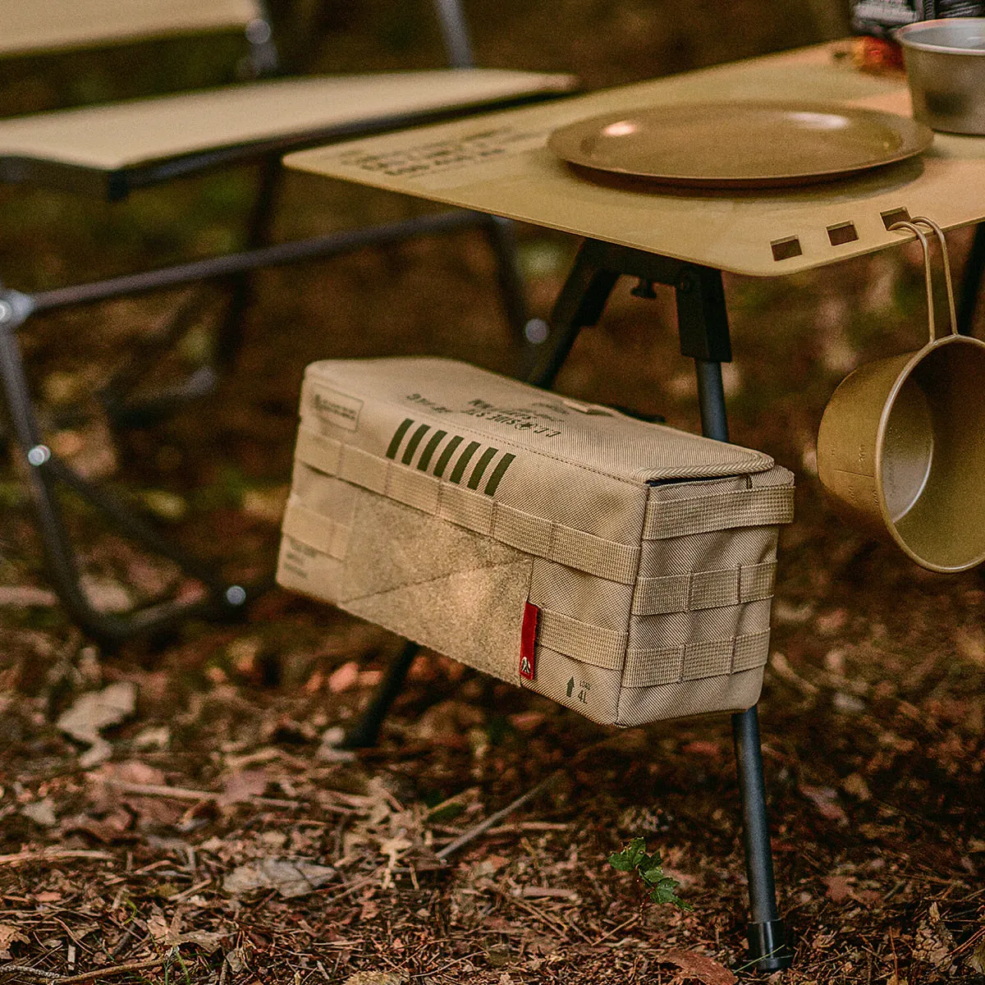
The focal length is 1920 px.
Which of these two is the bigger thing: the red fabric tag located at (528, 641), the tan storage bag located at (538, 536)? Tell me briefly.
the tan storage bag

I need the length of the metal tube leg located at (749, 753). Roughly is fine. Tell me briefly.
Around 354 mm long.

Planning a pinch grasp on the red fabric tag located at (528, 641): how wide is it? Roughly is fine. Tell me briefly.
9 mm wide.

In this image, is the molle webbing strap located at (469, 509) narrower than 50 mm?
Yes

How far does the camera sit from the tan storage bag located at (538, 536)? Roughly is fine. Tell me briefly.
About 1077 mm from the camera.

